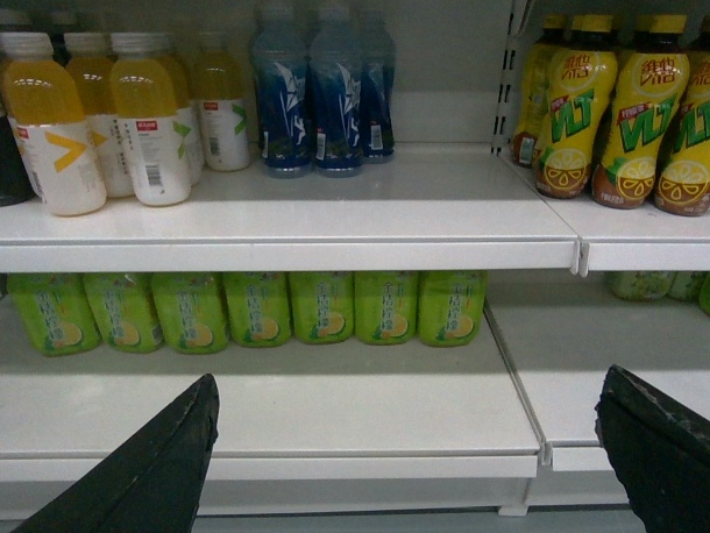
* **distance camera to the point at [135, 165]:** 0.528 meters
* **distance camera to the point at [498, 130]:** 0.763 meters
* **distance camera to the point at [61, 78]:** 0.481 meters
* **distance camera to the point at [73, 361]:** 0.706 meters
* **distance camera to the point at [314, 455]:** 0.573 meters
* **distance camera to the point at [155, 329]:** 0.705 meters
